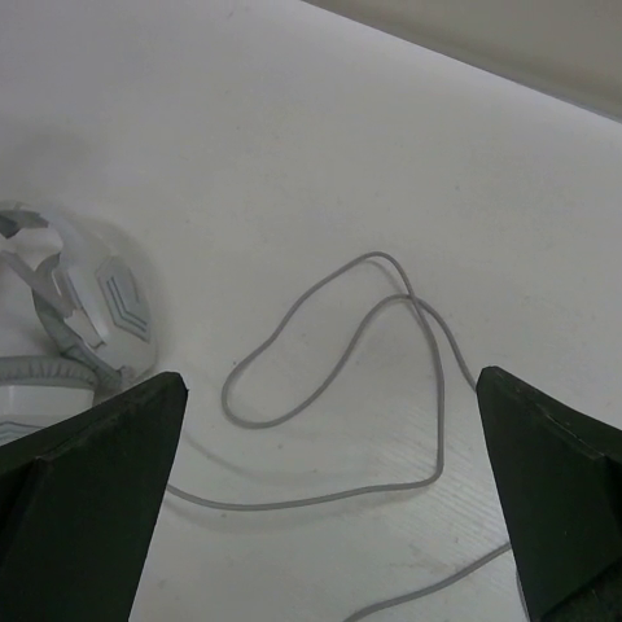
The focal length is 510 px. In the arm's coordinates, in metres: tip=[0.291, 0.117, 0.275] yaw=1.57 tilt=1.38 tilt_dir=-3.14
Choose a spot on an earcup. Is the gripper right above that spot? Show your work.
Earcup: at (70, 344)
Where the gripper would land: (354, 512)
Error right in the picture ≈ -0.197 m
Error up in the picture ≈ 0.102 m
Picture right, in the arm's axes = (cos(yaw), sin(yaw)) = (cos(1.57), sin(1.57)) = (0.001, 1.000)
Picture up, in the arm's axes = (-sin(yaw), cos(yaw)) = (-1.000, 0.001)
Move = error right · picture right + error up · picture up = -0.197 · (0.001, 1.000) + 0.102 · (-1.000, 0.001) = (-0.102, -0.197) m
Target = tip + move = (0.291, 0.117) + (-0.102, -0.197) = (0.189, -0.080) m
Distance to move = √((-0.102)² + (-0.197)²) = 0.222 m
Lined up (within 0.02 m)? 0.222 ≥ 0.02, so no
